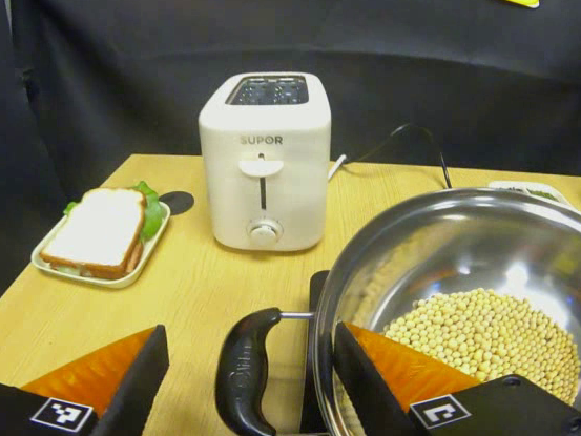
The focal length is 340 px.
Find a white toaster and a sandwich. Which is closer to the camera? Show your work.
White toaster: at (265, 119), depth ≈ 26.6 cm
Sandwich: at (116, 219), depth ≈ 34.1 cm
Depths: 26.6 < 34.1
Closer: white toaster
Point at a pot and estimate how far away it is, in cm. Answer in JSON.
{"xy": [461, 240], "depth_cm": 23.2}
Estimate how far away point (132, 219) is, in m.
0.341
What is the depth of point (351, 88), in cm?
50.8
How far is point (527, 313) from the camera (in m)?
0.192
